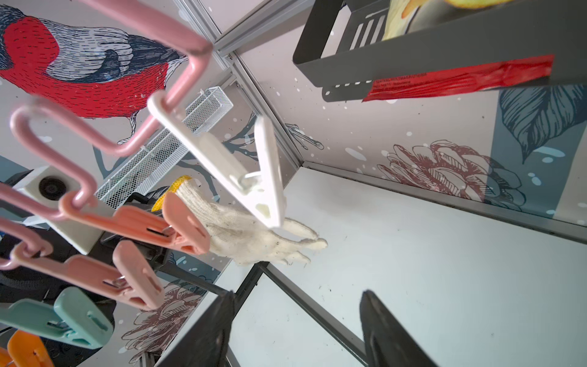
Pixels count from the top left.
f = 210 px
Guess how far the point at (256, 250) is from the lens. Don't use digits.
two hundred forty-one millimetres
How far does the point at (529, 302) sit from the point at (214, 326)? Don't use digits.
four hundred twenty-nine millimetres
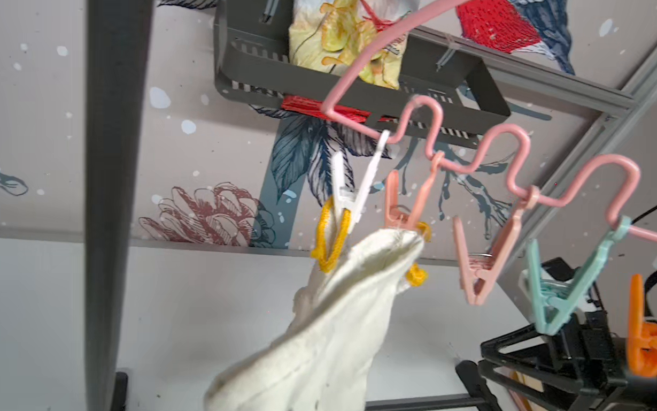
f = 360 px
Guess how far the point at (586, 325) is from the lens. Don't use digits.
three hundred seventy-one millimetres
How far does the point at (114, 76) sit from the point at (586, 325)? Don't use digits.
four hundred twenty-eight millimetres
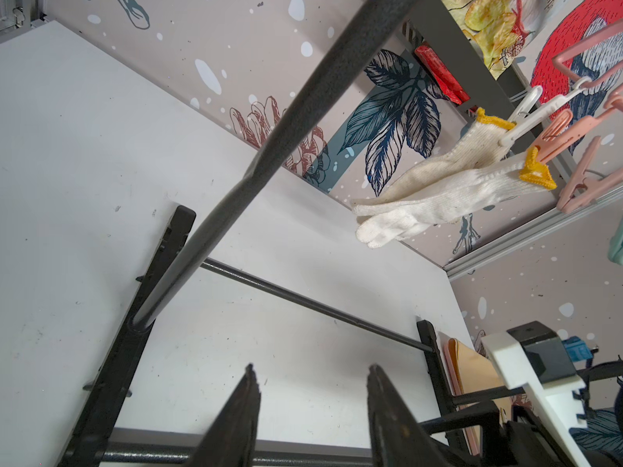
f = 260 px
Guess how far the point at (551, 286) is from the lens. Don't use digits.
seven hundred thirty-three millimetres
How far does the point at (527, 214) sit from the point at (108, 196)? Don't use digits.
one thousand forty-eight millimetres
